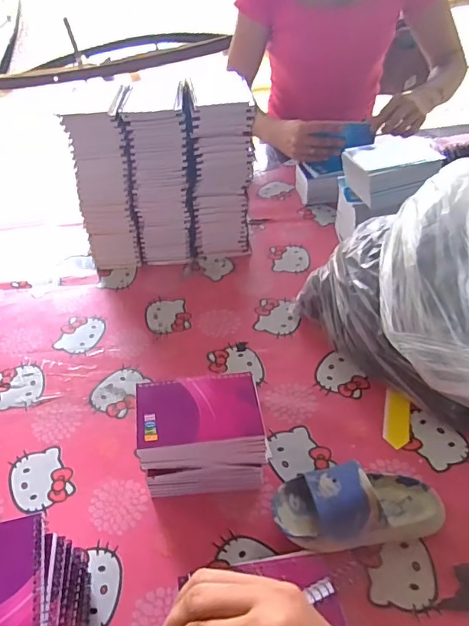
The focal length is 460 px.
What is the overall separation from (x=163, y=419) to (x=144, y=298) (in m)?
0.35

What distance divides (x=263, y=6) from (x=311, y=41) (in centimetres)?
13.9

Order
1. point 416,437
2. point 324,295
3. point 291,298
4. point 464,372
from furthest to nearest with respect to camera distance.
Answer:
1. point 291,298
2. point 324,295
3. point 416,437
4. point 464,372

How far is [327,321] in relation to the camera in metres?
0.70

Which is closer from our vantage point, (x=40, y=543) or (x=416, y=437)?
(x=40, y=543)

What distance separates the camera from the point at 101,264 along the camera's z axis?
850 mm

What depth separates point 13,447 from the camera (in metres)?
0.59

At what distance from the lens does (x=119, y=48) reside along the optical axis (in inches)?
62.99

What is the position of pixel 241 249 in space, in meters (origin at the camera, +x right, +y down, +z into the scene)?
(0.009, -0.120, 0.867)

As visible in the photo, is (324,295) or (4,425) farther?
(324,295)

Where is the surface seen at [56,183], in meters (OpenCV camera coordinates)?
(-0.464, -0.336, 1.146)

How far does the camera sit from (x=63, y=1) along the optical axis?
1467 millimetres

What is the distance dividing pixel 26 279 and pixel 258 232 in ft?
1.52

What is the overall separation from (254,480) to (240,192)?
0.46m

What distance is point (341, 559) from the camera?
0.49 meters

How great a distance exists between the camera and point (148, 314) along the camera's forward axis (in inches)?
30.03

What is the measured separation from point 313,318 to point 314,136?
45.3 centimetres

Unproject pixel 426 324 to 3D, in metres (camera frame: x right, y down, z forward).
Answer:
(0.219, 0.013, 0.568)

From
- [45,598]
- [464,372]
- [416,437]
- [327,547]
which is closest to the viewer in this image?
[45,598]

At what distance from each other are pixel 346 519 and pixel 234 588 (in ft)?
0.86

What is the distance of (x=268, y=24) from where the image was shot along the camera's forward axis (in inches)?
43.34

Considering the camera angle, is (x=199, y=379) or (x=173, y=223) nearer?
(x=199, y=379)

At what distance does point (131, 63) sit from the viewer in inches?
64.99
